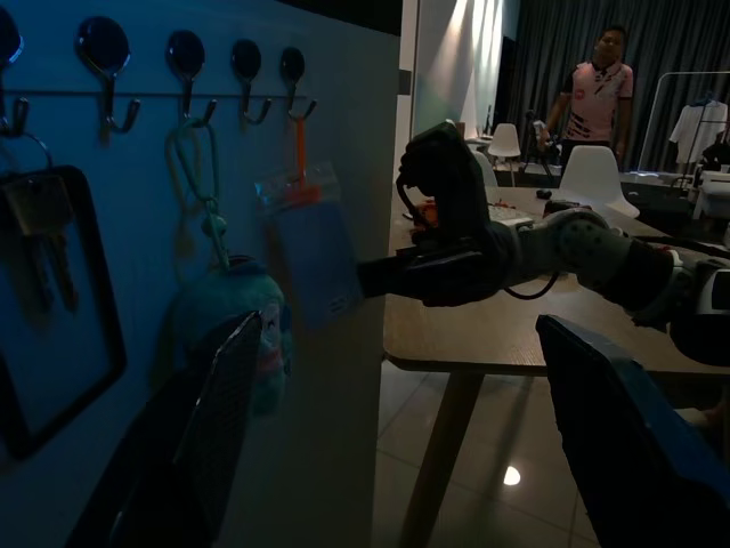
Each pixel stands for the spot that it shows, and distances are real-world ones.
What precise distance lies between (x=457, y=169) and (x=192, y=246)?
203 millimetres

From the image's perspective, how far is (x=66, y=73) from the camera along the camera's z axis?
17.0 centimetres

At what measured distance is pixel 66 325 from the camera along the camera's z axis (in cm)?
18.8

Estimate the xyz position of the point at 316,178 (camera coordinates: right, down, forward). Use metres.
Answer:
(-0.037, -0.073, 0.342)

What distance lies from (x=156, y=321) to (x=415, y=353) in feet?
1.20

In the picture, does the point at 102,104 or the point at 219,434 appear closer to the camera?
the point at 219,434

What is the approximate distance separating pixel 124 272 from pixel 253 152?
0.363 ft

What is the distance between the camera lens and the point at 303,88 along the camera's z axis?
1.022 ft

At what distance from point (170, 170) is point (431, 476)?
0.67 meters

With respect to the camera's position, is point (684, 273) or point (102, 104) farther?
point (684, 273)

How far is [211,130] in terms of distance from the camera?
23.7cm

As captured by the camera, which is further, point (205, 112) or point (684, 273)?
point (684, 273)

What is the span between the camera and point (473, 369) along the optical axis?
55.0 cm

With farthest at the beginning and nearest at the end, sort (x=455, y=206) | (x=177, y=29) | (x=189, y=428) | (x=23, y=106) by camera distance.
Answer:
(x=455, y=206) → (x=177, y=29) → (x=23, y=106) → (x=189, y=428)

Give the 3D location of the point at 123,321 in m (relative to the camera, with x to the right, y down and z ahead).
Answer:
(-0.118, 0.022, 0.219)

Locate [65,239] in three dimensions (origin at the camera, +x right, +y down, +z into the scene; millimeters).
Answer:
(-122, -15, 182)

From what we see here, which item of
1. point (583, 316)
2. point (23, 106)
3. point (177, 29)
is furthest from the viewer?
point (583, 316)

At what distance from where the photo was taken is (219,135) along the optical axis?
0.826ft

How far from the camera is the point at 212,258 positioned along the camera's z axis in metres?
0.27

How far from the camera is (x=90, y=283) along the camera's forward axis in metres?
0.20

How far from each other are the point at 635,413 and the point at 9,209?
19.3 centimetres

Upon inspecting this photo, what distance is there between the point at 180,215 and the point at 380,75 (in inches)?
9.84

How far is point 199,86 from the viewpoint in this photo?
23.0 centimetres
